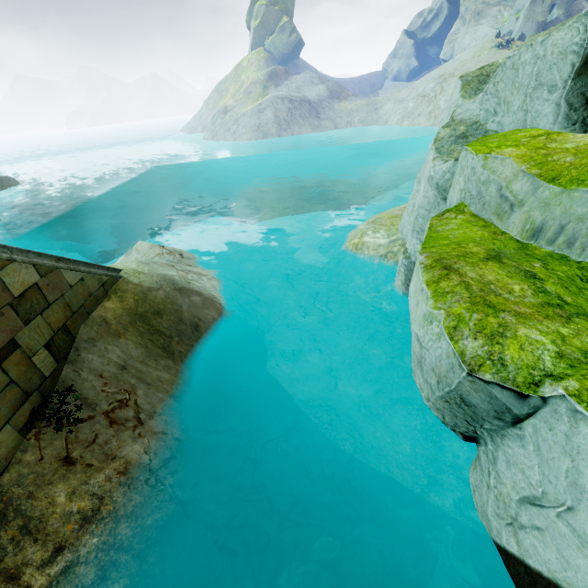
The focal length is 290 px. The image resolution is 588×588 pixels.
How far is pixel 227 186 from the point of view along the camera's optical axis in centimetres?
3425

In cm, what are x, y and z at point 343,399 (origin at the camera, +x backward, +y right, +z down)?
(-544, 91, 195)

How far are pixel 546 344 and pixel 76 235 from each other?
38.3 metres

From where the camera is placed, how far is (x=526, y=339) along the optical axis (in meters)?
2.18

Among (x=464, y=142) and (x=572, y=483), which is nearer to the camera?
(x=572, y=483)

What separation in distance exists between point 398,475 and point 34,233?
31124 mm

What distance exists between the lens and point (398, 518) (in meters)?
3.89

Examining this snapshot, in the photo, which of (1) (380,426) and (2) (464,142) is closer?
(1) (380,426)

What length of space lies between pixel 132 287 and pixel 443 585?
658 cm

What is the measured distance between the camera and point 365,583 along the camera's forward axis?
3.41 m

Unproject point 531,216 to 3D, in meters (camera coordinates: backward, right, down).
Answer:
(-3.54, 2.86, -0.94)

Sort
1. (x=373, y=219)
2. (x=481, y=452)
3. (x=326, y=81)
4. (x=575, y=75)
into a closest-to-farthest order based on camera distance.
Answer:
1. (x=481, y=452)
2. (x=575, y=75)
3. (x=373, y=219)
4. (x=326, y=81)

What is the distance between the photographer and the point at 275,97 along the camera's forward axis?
1519 inches

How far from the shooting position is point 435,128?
1227 inches

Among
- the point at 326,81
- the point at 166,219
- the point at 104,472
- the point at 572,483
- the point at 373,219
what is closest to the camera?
the point at 572,483

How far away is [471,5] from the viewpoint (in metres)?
39.2

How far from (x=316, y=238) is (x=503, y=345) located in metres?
9.18

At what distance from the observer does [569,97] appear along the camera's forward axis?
14.6 ft

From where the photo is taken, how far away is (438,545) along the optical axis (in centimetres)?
363

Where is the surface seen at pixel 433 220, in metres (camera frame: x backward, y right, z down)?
(-4.64, 2.20, -1.15)

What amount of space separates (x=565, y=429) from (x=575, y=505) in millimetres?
479

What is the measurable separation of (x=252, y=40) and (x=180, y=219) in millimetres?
46078

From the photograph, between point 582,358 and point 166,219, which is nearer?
point 582,358
